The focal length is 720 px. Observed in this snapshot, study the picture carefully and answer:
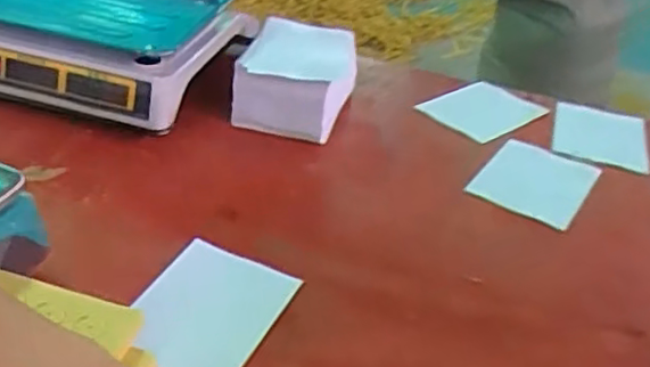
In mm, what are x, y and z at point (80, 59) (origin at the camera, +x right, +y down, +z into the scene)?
(-260, -131, 750)

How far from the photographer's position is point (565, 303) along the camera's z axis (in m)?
0.644

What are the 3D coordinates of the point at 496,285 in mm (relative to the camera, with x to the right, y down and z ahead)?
(154, 92, 662)

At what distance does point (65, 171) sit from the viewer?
2.358ft

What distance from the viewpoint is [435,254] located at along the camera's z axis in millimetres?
686

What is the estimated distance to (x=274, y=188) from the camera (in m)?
0.758

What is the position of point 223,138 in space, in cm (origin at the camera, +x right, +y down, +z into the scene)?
(-11.5, -5.1, 81.3)

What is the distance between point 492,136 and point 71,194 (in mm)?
508

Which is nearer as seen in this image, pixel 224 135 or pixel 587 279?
pixel 587 279

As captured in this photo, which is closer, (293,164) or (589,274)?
(589,274)

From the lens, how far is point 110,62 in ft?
2.450

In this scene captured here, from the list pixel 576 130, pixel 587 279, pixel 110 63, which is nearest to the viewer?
pixel 587 279

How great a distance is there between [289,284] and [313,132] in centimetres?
24.4

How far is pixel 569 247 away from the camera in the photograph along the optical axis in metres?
0.723

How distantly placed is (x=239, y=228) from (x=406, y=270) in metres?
0.166

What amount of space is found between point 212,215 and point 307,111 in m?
0.175

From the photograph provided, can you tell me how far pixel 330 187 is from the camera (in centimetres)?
77.2

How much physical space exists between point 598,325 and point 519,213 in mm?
167

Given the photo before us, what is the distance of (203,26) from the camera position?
0.824 metres

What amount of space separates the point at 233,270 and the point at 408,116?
1.261 ft

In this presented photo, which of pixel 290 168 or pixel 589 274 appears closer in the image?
pixel 589 274

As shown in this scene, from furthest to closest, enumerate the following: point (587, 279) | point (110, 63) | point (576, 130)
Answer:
point (576, 130), point (110, 63), point (587, 279)

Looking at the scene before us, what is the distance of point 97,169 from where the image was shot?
72.6 cm
